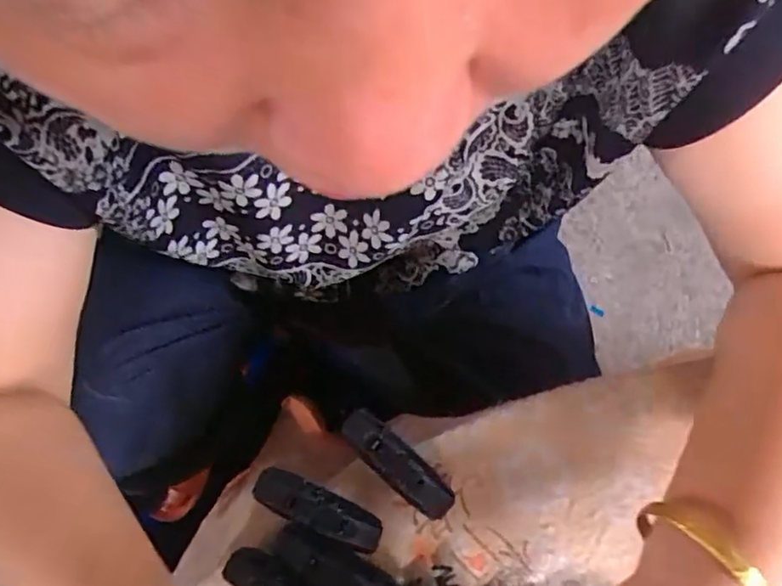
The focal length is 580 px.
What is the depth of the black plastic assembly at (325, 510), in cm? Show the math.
Edge pixels: (257, 480), (380, 539)
Physical size ~ 7.5 cm
Size in the image = sqrt((380 - 257)**2 + (539 - 480)**2) = 136 px
Depth = focal length * physical size / size in the image = 580 * 7.5 / 136 = 32.0 cm
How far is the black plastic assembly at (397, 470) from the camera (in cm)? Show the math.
Edge pixels: (347, 415), (448, 511)
Physical size ~ 7.7 cm
Size in the image = sqrt((448 - 347)**2 + (511 - 415)**2) = 139 px
Depth = focal length * physical size / size in the image = 580 * 7.7 / 139 = 32.1 cm
